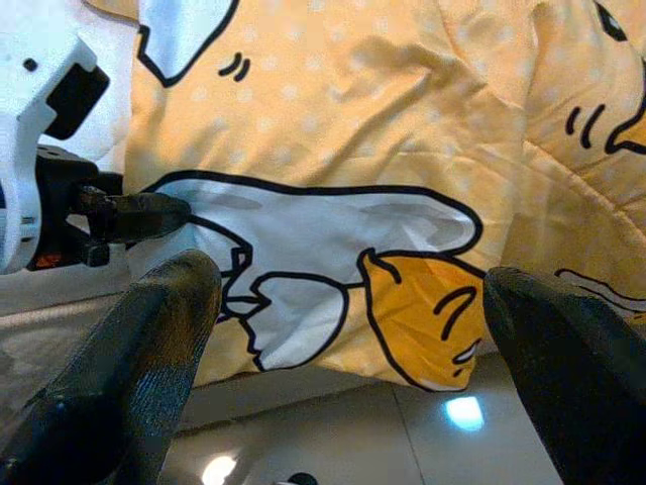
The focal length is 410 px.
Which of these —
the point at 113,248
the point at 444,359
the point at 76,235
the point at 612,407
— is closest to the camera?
the point at 612,407

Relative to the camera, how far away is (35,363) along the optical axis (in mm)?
335

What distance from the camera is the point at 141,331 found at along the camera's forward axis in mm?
65

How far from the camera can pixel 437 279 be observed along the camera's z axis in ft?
1.030

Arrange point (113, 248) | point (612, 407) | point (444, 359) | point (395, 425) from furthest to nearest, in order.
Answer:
point (395, 425) > point (444, 359) > point (113, 248) > point (612, 407)

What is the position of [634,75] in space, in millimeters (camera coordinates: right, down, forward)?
(221, -116, 283)

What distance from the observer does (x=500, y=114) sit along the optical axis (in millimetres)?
277

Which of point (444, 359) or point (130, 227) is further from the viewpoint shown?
point (444, 359)

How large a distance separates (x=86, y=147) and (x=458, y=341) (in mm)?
310

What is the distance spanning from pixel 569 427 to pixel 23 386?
430mm

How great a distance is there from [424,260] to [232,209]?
14.9cm

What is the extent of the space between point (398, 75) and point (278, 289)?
0.583ft

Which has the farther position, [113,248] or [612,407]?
[113,248]

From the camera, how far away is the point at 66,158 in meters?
0.208

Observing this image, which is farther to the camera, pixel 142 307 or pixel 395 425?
pixel 395 425

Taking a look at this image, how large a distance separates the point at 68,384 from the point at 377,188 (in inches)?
9.77

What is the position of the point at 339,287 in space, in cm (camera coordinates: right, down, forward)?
(1.5, 3.9, 32.9)

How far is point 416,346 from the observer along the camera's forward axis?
33.5cm

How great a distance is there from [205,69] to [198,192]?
0.280 feet

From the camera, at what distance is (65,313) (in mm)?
303

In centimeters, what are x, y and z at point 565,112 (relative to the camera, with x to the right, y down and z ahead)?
(17.4, -9.0, 28.6)

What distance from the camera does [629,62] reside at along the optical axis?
284 millimetres

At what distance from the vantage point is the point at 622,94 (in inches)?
11.11
